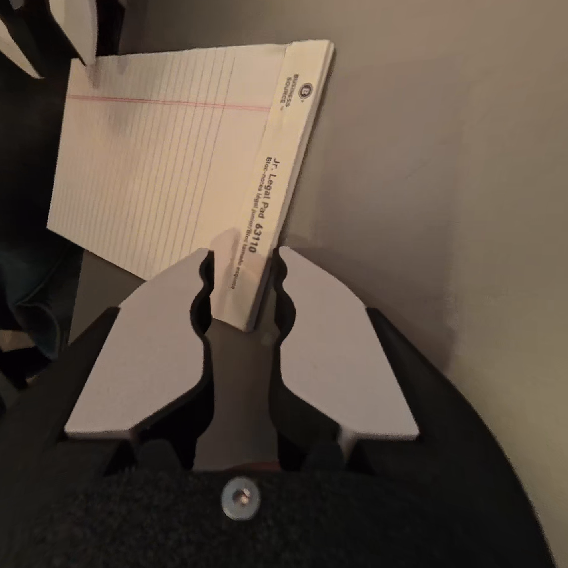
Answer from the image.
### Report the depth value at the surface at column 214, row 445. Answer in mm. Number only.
169

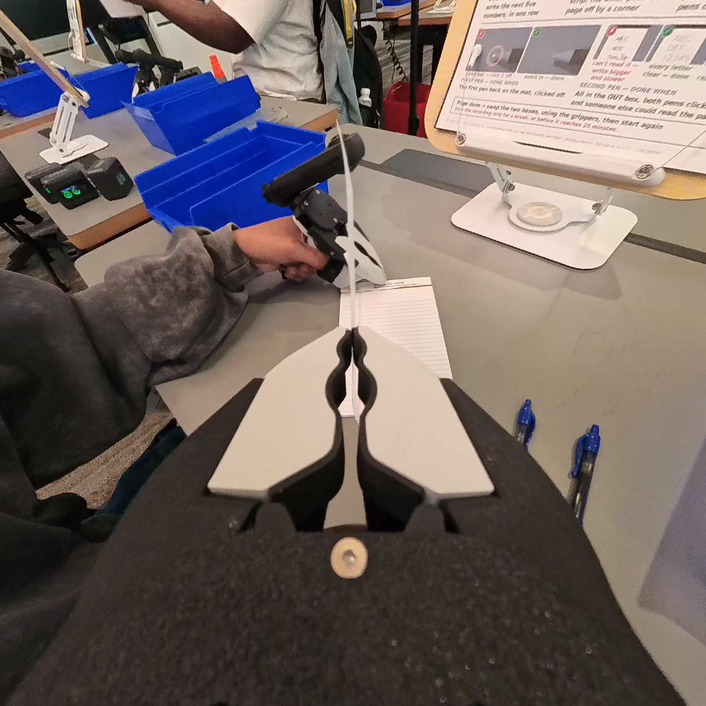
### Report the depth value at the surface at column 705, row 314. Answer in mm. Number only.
328

